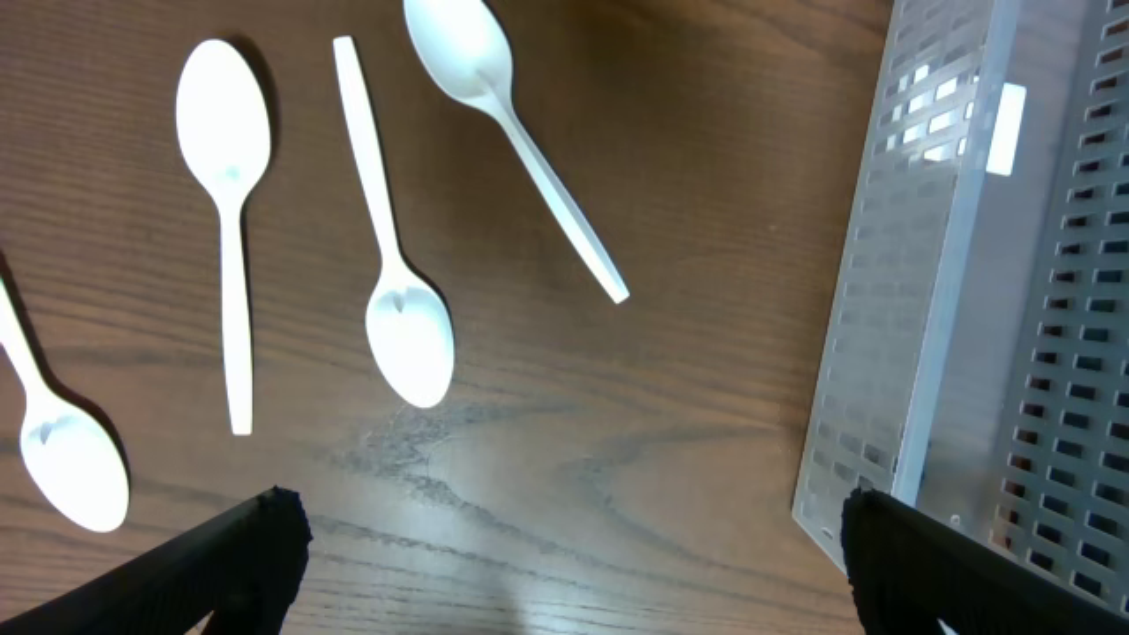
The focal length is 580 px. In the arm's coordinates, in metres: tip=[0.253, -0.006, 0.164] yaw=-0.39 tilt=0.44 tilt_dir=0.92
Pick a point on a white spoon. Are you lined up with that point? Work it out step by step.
White spoon: pixel (456, 34)
Spot straight below the gripper: (522, 376)
Error right in the image ~ -0.031 m
Error up in the image ~ 0.154 m
Image right, in the arm's axes = (cos(yaw), sin(yaw)) = (cos(-0.39), sin(-0.39)) = (0.925, -0.380)
Image up, in the arm's axes = (-sin(yaw), cos(yaw)) = (0.380, 0.925)
Move = error right * image right + error up * image up = -0.031 * (0.925, -0.380) + 0.154 * (0.380, 0.925) = (0.030, 0.154) m
Target = tip + move = (0.253, -0.006) + (0.030, 0.154) = (0.283, 0.148) m
Distance to move = sqrt(0.030**2 + 0.154**2) = 0.157 m
Lined up (within 0.02 m)? 0.157 >= 0.02, so no
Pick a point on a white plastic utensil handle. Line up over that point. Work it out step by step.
White plastic utensil handle: pixel (233, 276)
Spot straight below the gripper: (522, 376)
Error right in the image ~ -0.128 m
Error up in the image ~ 0.046 m
Image right, in the arm's axes = (cos(yaw), sin(yaw)) = (cos(-0.39), sin(-0.39)) = (0.925, -0.380)
Image up, in the arm's axes = (-sin(yaw), cos(yaw)) = (0.380, 0.925)
Move = error right * image right + error up * image up = -0.128 * (0.925, -0.380) + 0.046 * (0.380, 0.925) = (-0.101, 0.091) m
Target = tip + move = (0.253, -0.006) + (-0.101, 0.091) = (0.152, 0.085) m
Distance to move = sqrt((-0.101)**2 + 0.091**2) = 0.136 m
Already lined up (within 0.02 m)? 0.136 >= 0.02, so no
